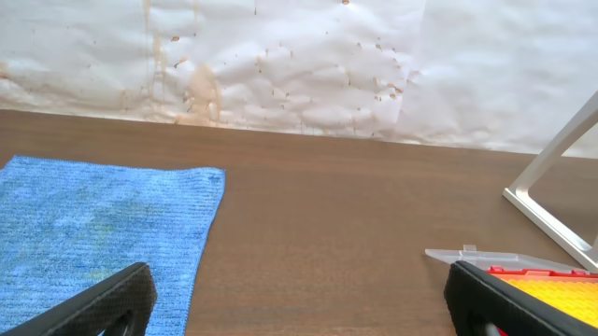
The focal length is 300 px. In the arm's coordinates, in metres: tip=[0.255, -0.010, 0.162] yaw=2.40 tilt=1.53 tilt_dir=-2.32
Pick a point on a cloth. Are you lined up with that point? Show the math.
Cloth: at (94, 217)
Going straight down, the gripper lands: below the image
Offset right in the image ≈ -0.219 m
Offset up in the image ≈ 0.191 m
Image right, in the arm's axes = (cos(yaw), sin(yaw)) = (cos(2.40), sin(2.40)) = (-0.737, 0.675)
Image up, in the arm's axes = (-sin(yaw), cos(yaw)) = (-0.675, -0.737)
Move = offset right × image right + offset up × image up = -0.219 × (-0.737, 0.675) + 0.191 × (-0.675, -0.737) = (0.032, -0.289) m
Goal = tip + move = (0.255, -0.010) + (0.032, -0.289) = (0.287, -0.299) m
Distance to move = √(0.032² + (-0.289)²) = 0.291 m
Lined up (within 0.02 m)? 0.291 ≥ 0.02, so no
